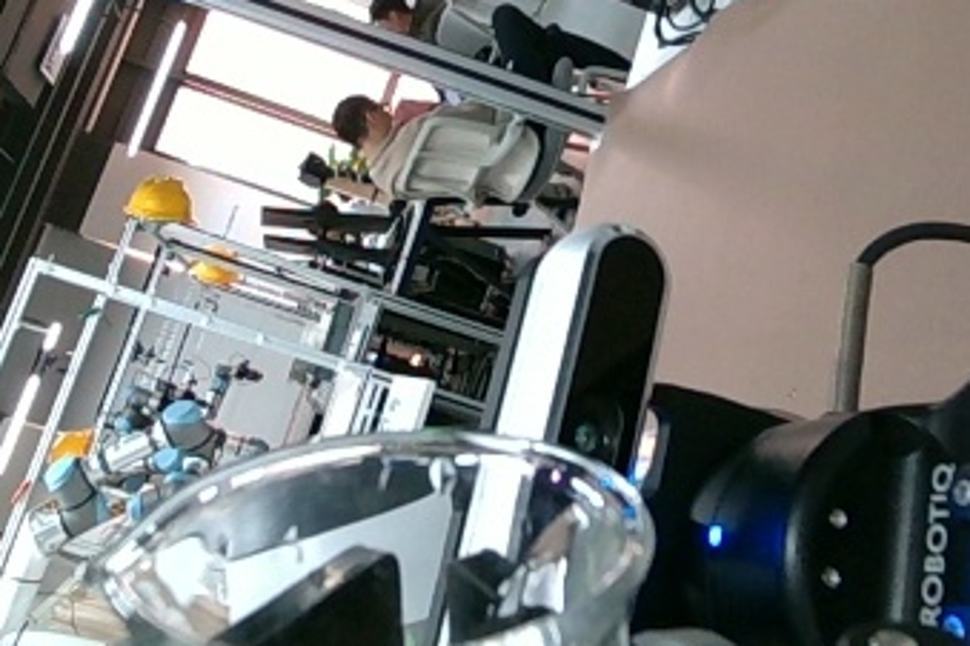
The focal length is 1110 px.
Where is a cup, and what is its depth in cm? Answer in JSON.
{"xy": [373, 618], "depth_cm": 13.8}
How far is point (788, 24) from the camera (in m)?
0.889
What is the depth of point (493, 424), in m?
0.256
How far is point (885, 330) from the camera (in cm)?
58.6
